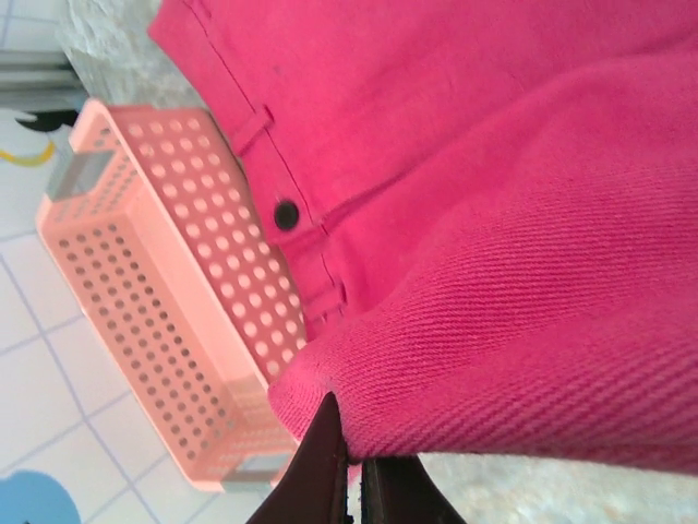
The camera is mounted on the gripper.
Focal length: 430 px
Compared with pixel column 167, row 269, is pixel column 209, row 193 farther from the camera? No.
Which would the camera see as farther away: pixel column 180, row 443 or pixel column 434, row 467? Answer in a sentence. Seen from the camera, of pixel column 180, row 443 and pixel column 434, row 467 the further one is pixel column 180, row 443.
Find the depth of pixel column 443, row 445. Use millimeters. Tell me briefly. The depth of pixel column 443, row 445 is 70 mm.
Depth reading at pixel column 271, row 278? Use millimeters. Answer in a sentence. From the viewpoint of this photo, pixel column 271, row 278 is 309 mm away.
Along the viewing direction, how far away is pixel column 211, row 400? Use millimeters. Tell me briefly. The depth of pixel column 211, row 400 is 447 mm.
